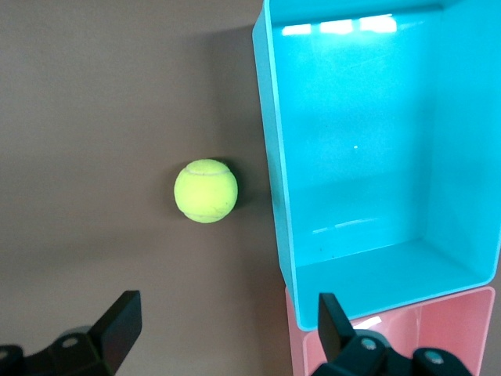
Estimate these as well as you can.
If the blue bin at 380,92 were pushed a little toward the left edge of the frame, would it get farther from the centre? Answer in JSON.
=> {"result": "no"}
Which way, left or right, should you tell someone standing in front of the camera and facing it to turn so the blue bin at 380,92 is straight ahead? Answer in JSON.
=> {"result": "left"}
